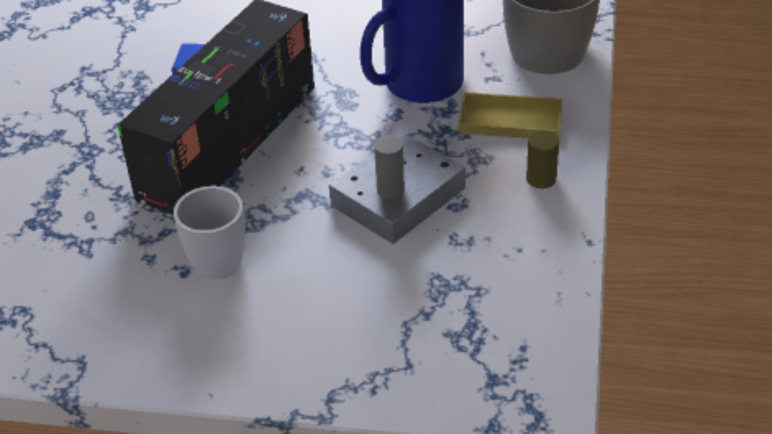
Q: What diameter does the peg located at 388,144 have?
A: 2.2 centimetres
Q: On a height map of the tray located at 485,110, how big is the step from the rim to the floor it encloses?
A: 0.8 centimetres
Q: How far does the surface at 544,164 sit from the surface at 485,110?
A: 10.9 centimetres
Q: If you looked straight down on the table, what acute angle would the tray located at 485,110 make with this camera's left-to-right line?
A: 9 deg
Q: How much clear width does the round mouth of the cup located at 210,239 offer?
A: 4.5 centimetres
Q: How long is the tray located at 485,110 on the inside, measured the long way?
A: 7.9 centimetres
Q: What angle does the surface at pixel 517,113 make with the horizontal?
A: 1 deg
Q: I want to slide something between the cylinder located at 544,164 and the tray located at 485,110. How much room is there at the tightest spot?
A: 3.7 centimetres
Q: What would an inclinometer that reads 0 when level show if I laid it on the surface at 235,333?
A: 0 deg
